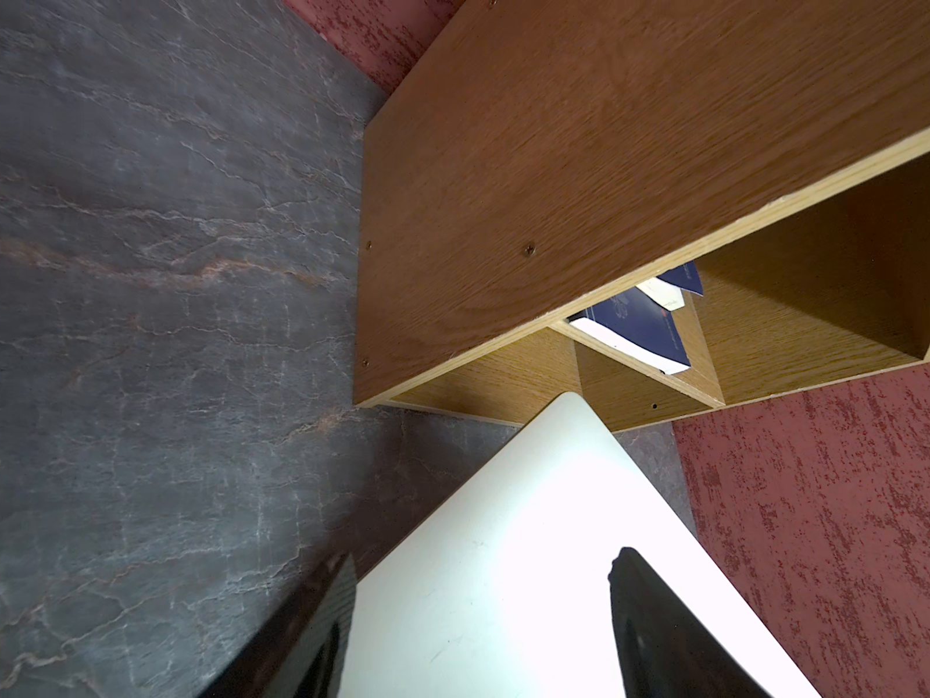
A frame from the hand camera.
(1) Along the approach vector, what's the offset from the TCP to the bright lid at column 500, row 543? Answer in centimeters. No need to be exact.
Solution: 6 cm
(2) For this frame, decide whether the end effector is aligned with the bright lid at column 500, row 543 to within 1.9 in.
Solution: no
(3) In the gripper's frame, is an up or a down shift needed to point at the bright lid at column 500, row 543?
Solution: down
